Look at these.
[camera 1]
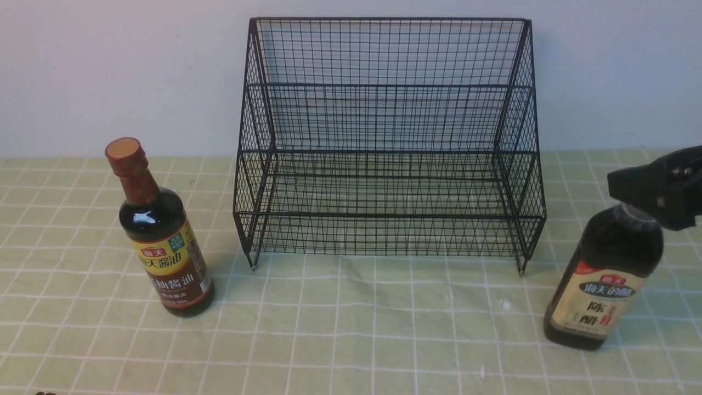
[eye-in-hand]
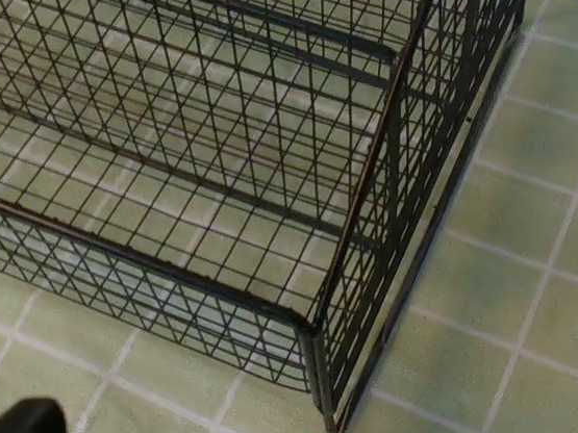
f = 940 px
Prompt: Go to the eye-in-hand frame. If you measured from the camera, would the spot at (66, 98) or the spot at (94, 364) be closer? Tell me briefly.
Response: The spot at (94, 364), it seems.

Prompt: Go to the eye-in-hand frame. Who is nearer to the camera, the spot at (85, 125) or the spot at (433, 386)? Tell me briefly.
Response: The spot at (433, 386) is closer.

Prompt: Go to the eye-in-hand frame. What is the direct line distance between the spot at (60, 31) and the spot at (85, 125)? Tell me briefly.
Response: roughly 63 mm

